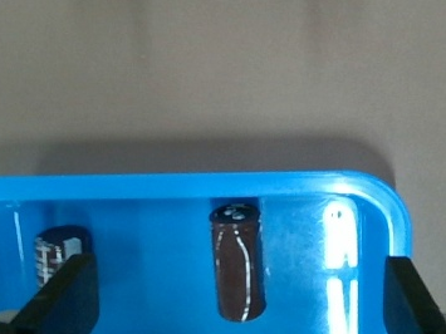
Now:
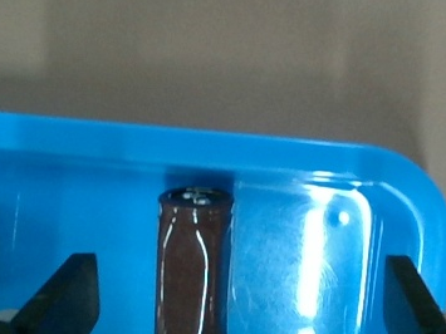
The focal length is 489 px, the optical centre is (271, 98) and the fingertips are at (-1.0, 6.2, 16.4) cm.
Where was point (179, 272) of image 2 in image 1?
[229, 266]
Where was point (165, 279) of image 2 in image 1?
[219, 270]
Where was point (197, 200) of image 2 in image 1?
[235, 216]
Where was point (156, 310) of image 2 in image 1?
[216, 291]
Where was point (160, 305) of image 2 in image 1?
[218, 288]
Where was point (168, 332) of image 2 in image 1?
[226, 304]
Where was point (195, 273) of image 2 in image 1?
[239, 265]
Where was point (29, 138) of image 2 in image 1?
[108, 190]
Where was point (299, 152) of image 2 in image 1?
[300, 180]
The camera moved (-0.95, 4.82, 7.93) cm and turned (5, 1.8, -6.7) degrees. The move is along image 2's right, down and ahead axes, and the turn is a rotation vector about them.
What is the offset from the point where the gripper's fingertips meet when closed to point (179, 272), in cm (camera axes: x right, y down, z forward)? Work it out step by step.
Match in image 1: (229, 266)
Lens distortion: small
Corrected for the turn = (229, 266) rotated by (-5, -1.8, 6.7) degrees = (189, 309)
Parallax in y = 309 - 272 = 37 px
Pixels from centre = 309 - 98 = 211 px
Depth = (focal length × move down - pixels from centre × move ahead) / parallax = (489 × 4.82 - 211 × 7.93) / 37 = (2356.98 - 1673.23) / 37 = 683.75 / 37 = 18.5 cm
Right of the camera = (x - centre x) × depth / focal length = (179 - 271) × 18.5 / 489 = -3.5 cm
Down from the camera = (y - centre y) × depth / focal length = (272 - 98) × 18.5 / 489 = 6.6 cm
From the fingertips = (right, down, depth) - fingertips = (-3.5, 6.6, 18.5) - (-1.0, 6.2, 16.4) = (-2.5, 0.4, 2.1) cm
Would closing now pinch that exact spot? no
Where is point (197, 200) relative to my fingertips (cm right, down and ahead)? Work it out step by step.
Match in image 1: (235, 216)
Lens distortion: small
Corrected for the turn = (235, 216) rotated by (-5, -1.8, 6.7) degrees = (202, 257)
Parallax in y = 257 - 200 = 57 px
Pixels from centre = 257 - 98 = 159 px
Depth = (focal length × move down - pixels from centre × move ahead) / parallax = (489 × 4.82 - 159 × 7.93) / 57 = (2356.98 - 1260.87) / 57 = 1096.11 / 57 = 19.2 cm
Right of the camera = (x - centre x) × depth / focal length = (197 - 271) × 19.2 / 489 = -2.9 cm
Down from the camera = (y - centre y) × depth / focal length = (200 - 98) × 19.2 / 489 = 4.0 cm
From the fingertips = (right, down, depth) - fingertips = (-2.9, 4.0, 19.2) - (-1.0, 6.2, 16.4) = (-1.9, -2.2, 2.8) cm
Would closing now pinch that exact spot? no
